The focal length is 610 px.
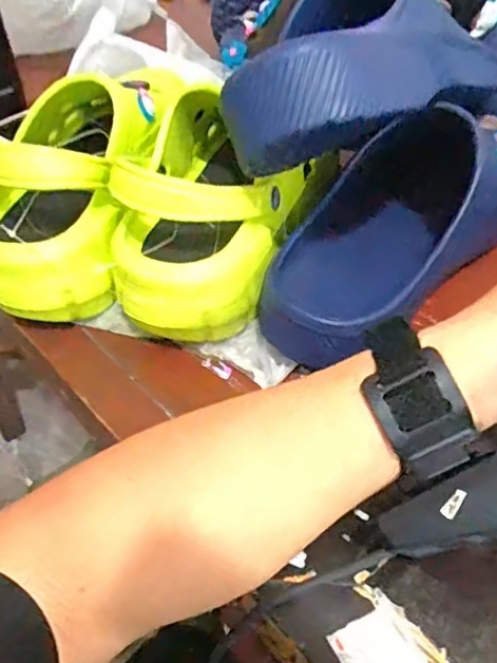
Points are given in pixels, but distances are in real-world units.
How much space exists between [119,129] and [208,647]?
47.1cm

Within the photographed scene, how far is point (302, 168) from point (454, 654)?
318 millimetres

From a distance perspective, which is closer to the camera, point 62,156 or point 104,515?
point 104,515

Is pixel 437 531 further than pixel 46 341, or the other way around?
pixel 46 341

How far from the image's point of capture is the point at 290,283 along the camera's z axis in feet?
1.287

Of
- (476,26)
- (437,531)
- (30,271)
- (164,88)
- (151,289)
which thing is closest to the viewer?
(437,531)

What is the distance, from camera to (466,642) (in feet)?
0.876

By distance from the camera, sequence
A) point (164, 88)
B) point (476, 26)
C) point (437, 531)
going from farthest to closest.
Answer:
point (476, 26)
point (164, 88)
point (437, 531)

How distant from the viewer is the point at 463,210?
0.389 m

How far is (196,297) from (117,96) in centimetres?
16.0

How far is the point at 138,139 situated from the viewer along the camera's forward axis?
0.451 m

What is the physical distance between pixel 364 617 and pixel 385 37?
0.301 m

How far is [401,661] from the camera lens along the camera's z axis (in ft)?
0.860

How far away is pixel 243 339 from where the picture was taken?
419mm

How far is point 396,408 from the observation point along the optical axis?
0.254 meters

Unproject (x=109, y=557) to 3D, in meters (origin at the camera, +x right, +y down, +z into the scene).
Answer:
(-0.062, 0.101, 0.263)

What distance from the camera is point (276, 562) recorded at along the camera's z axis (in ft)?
0.930

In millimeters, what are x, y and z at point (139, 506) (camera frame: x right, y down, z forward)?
(-49, 79, 268)

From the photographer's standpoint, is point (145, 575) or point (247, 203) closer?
point (145, 575)

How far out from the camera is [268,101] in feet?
1.055

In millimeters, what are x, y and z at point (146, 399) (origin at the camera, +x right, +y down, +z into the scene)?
(-69, 47, 410)

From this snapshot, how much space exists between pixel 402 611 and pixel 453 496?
0.071m
